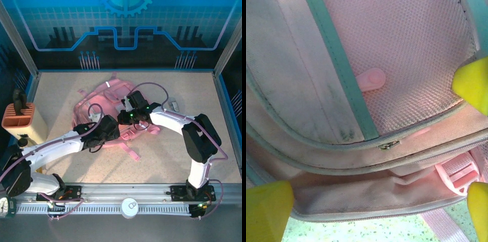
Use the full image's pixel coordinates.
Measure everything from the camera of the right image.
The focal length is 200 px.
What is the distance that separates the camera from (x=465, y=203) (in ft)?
0.713

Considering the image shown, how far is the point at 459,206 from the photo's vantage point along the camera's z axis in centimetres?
21.6

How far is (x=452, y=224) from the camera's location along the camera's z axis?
213 mm

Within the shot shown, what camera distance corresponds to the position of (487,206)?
76mm

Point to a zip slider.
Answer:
(389, 145)

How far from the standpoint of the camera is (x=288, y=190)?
0.091 meters

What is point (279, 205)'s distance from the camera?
0.280ft

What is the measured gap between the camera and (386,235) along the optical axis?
0.653 ft

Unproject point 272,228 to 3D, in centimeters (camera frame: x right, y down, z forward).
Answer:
(-3.8, 4.4, 8.1)

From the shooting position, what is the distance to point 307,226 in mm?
187

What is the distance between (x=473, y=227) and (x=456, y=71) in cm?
18.8

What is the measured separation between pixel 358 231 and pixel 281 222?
0.127 metres

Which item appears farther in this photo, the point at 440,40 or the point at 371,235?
the point at 371,235

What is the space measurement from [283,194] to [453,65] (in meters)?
0.128

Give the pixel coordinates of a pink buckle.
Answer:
(457, 176)

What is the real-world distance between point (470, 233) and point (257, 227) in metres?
0.231

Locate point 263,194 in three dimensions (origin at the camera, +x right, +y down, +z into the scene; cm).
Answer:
(-4.1, 2.9, 8.0)
